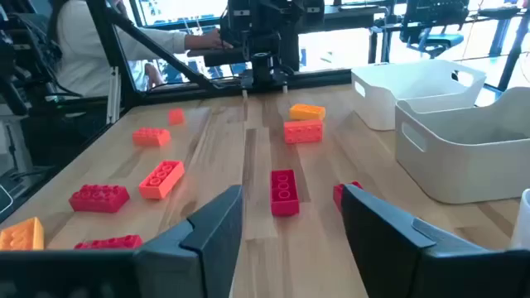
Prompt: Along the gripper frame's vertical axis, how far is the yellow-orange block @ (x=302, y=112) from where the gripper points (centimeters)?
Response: down 5.5 cm

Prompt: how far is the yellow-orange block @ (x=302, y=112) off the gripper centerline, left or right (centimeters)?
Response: right 5.0 cm

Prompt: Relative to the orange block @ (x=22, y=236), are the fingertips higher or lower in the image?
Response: higher

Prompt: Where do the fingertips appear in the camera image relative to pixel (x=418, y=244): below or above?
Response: above

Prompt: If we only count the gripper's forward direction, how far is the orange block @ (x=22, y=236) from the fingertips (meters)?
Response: about 0.139 m

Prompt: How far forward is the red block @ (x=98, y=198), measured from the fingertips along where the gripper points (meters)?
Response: about 0.202 m

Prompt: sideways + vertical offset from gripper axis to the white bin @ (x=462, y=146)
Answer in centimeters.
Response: right 17.5 cm; down 3.1 cm

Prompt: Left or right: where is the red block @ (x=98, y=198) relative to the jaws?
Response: left

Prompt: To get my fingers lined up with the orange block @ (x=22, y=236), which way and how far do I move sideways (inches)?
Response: left 10.9 in

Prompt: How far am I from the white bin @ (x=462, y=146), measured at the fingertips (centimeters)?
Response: about 23.0 cm

